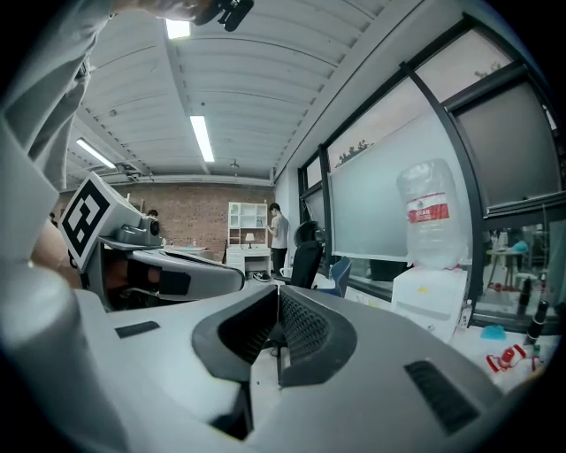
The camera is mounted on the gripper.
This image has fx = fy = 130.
Now determine: the surface at (339, 167) or the surface at (298, 155), which is farther from the camera?
Answer: The surface at (298, 155)
Need to know if the surface at (270, 106) is further from the camera than the surface at (335, 150). Return a boolean.
Answer: False
How far does the camera sit from the surface at (273, 137)?
Answer: Around 2.34 meters
